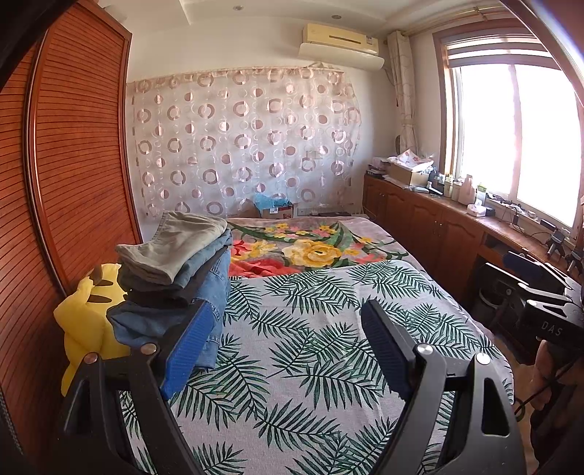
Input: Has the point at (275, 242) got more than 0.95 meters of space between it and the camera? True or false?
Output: true
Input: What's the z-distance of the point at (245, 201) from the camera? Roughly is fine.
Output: approx. 2.2 meters
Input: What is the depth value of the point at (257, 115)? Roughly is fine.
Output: approx. 1.9 meters
